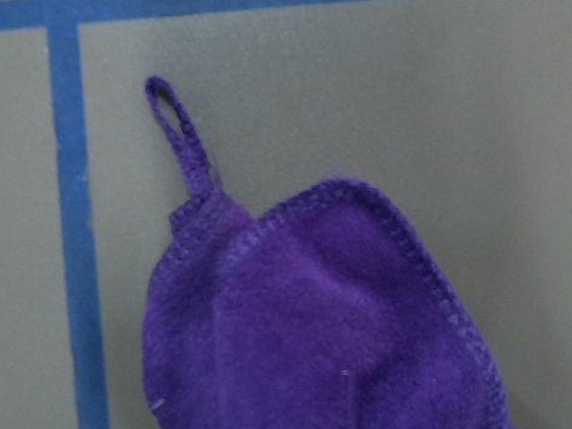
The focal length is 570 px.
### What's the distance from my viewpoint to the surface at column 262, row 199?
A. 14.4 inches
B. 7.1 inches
B. 7.1 inches

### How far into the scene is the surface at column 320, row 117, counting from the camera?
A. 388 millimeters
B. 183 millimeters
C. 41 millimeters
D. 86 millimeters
B. 183 millimeters

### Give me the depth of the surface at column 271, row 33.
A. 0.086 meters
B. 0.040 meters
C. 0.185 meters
C. 0.185 meters

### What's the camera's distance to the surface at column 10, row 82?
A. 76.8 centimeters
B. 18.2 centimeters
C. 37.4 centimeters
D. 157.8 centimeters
B. 18.2 centimeters

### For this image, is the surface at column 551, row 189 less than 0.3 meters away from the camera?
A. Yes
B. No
A. Yes

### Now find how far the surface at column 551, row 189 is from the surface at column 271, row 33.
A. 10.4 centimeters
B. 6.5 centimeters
A. 10.4 centimeters

